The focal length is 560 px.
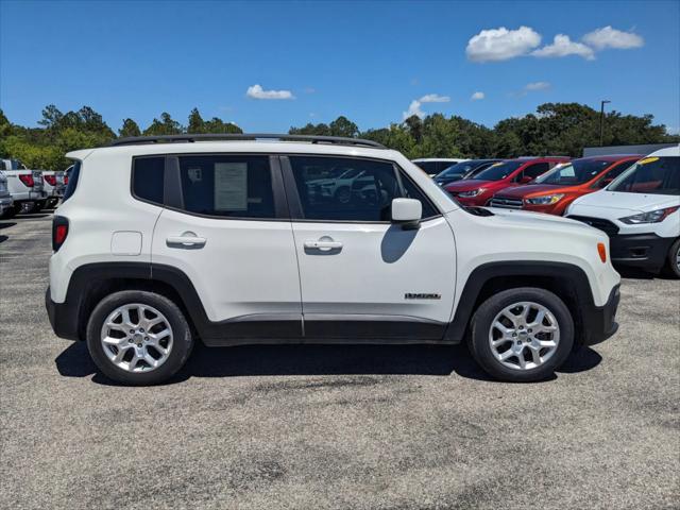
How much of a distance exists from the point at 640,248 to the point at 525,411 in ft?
16.0

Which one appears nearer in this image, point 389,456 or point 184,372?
point 389,456

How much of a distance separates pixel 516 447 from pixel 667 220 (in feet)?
18.7

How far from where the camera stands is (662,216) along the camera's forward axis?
7660 mm

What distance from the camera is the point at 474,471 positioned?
3.08 meters

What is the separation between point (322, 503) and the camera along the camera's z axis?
2.80 meters

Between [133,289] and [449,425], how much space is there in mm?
2430

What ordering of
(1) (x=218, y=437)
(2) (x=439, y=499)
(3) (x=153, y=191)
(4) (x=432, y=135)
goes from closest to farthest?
(2) (x=439, y=499)
(1) (x=218, y=437)
(3) (x=153, y=191)
(4) (x=432, y=135)

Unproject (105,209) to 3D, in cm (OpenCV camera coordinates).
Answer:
(-168, -32, 405)

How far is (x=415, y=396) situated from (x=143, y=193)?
2.45m

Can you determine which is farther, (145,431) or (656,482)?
(145,431)

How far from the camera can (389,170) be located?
417 centimetres

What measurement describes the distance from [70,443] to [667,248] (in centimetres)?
756

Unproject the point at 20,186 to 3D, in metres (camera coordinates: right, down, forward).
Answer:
(-9.37, -2.01, 16.55)

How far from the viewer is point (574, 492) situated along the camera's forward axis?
113 inches

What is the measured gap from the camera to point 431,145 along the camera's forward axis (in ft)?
185

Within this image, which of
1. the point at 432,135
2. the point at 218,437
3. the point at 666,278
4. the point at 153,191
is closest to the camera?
the point at 218,437

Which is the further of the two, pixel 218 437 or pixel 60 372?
pixel 60 372

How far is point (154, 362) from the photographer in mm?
4148

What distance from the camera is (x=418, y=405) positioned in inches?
154

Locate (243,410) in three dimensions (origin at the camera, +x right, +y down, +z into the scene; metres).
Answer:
(-0.65, 1.05, 3.82)

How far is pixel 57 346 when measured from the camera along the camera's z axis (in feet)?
16.9

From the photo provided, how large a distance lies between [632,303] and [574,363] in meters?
2.50
